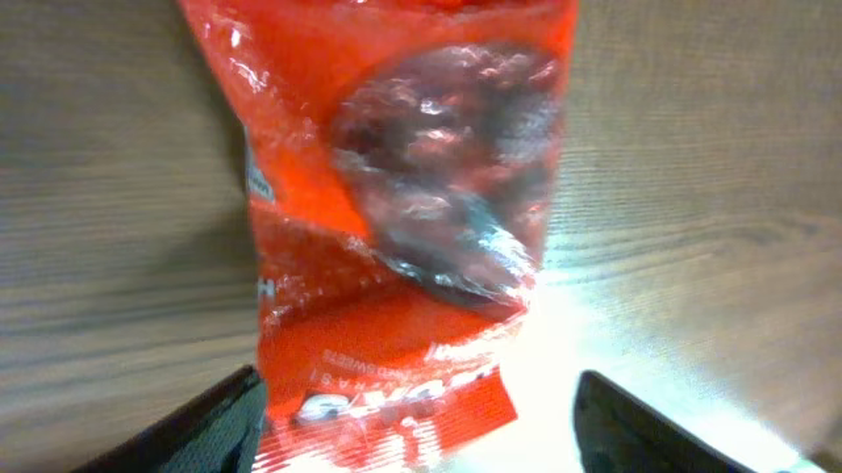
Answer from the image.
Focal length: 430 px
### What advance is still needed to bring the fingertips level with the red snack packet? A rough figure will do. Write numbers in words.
Six centimetres

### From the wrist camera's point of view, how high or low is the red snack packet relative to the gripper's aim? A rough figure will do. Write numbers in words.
Up by six centimetres

